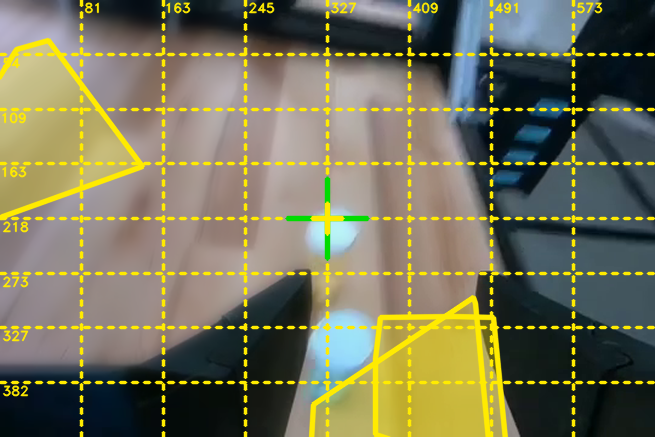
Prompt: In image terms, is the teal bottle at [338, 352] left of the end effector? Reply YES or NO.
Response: YES

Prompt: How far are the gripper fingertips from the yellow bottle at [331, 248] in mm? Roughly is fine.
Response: 101

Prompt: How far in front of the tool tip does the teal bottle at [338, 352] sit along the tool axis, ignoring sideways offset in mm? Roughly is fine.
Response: 42

